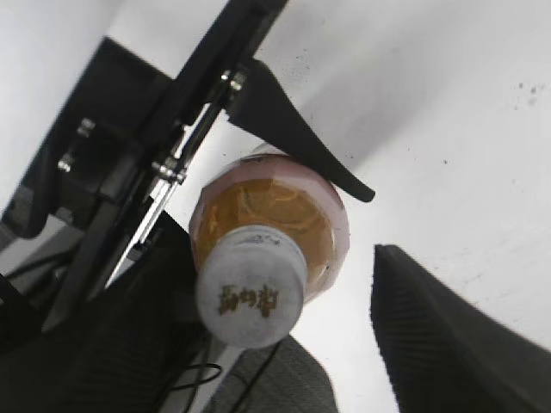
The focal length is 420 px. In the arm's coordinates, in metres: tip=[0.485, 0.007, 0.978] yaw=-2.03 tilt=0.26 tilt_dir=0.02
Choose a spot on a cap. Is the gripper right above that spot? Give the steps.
Cap: at (251, 297)
Going straight down, the gripper lands at: (273, 278)
Error right in the image ≈ -0.004 m
Error up in the image ≈ 0.000 m
Image right, in the arm's axes = (cos(yaw), sin(yaw)) = (cos(-2.03), sin(-2.03)) = (-0.443, -0.896)
Image up, in the arm's axes = (-sin(yaw), cos(yaw)) = (0.896, -0.443)
Move = error right × image right + error up × image up = -0.004 × (-0.443, -0.896) + 0.000 × (0.896, -0.443) = (0.002, 0.004) m
Target = tip + move = (0.485, 0.007) + (0.002, 0.004) = (0.487, 0.011) m
Length of the move = √(0.002² + 0.004²) = 0.004 m
Lined up (within 0.02 m)? 0.004 < 0.02, so yes
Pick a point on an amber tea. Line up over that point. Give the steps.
Amber tea: at (275, 207)
Going straight down, the gripper lands at: (273, 278)
Error right in the image ≈ -0.002 m
Error up in the image ≈ 0.015 m
Image right, in the arm's axes = (cos(yaw), sin(yaw)) = (cos(-2.03), sin(-2.03)) = (-0.443, -0.896)
Image up, in the arm's axes = (-sin(yaw), cos(yaw)) = (0.896, -0.443)
Move = error right × image right + error up × image up = -0.002 × (-0.443, -0.896) + 0.015 × (0.896, -0.443) = (0.014, -0.005) m
Target = tip + move = (0.485, 0.007) + (0.014, -0.005) = (0.499, 0.002) m
Length of the move = √(0.014² + (-0.005)²) = 0.015 m
Lined up before the move (within 0.02 m)? 0.015 < 0.02, so yes
